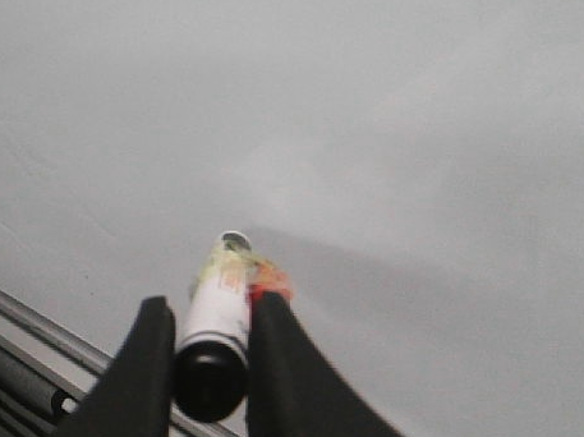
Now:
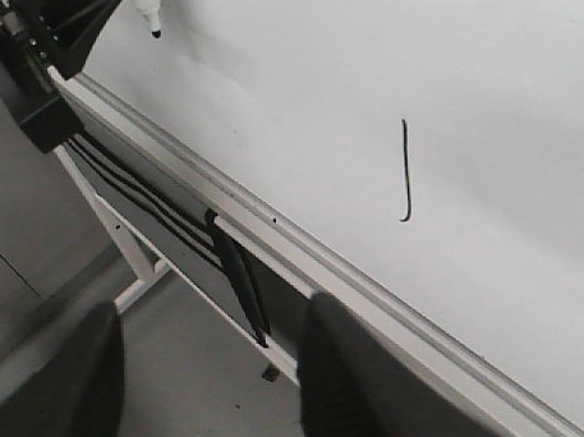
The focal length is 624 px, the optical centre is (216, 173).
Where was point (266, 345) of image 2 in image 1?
out of view
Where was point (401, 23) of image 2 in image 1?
[242, 121]
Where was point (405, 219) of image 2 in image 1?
hidden
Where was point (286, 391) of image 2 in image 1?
out of view
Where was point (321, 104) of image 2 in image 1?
[173, 223]
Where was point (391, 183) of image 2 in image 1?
hidden
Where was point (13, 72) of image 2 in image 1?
moved
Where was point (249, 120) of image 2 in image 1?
[102, 260]
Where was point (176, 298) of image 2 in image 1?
out of view
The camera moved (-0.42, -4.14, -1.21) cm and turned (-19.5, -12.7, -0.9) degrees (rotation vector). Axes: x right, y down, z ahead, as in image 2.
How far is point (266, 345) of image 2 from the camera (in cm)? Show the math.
Match in image 1: out of view, so can't triangulate
Depth by eye ≈ 80.0 cm
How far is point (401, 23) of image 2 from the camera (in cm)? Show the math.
Match in image 1: (242, 121)
Lens distortion: small
With the camera's turn undone = (242, 121) rotated by (19.5, 12.7, 0.9) degrees = (398, -114)
Shift in y = -114 - 23 = -137 px
Pixels from centre = -114 - 173 = -287 px
Depth = (focal length · move down - pixels from centre · move ahead) / shift = (624 · (-4.14) - (-287) · (-1.21)) / (-137) = (-2583.36 - 347.27) / (-137) = -2930.63 / (-137) = 21.4 cm
